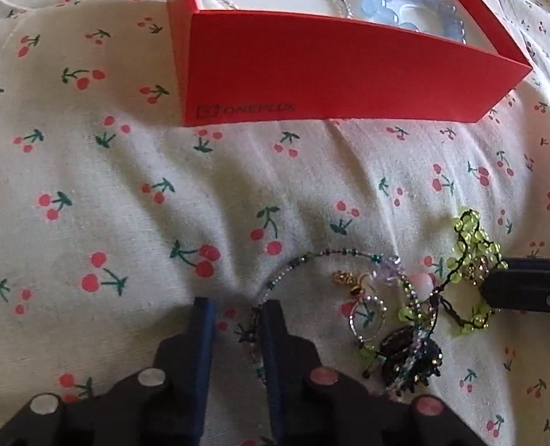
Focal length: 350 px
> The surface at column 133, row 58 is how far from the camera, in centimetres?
13.7 centimetres
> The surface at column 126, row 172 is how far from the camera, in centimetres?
11.5 centimetres
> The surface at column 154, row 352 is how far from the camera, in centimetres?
10.0 centimetres
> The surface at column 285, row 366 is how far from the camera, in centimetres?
8.4 centimetres
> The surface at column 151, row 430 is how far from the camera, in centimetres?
6.2 centimetres
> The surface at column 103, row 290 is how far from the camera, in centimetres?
10.1 centimetres
